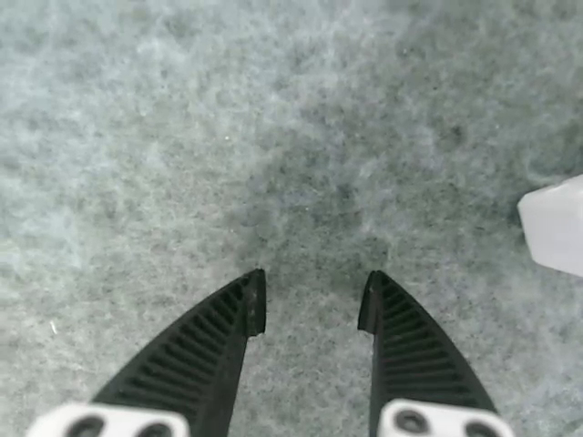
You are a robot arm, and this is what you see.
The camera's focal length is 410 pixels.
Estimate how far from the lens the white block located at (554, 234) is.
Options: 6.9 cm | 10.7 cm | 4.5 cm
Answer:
10.7 cm
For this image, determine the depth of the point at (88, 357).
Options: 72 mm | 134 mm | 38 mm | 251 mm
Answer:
134 mm
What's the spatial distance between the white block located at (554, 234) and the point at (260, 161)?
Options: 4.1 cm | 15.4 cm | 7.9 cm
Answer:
7.9 cm
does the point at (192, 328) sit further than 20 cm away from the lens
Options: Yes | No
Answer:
No
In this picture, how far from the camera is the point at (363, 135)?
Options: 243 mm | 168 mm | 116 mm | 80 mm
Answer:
116 mm
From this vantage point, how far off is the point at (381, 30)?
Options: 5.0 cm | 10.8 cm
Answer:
10.8 cm
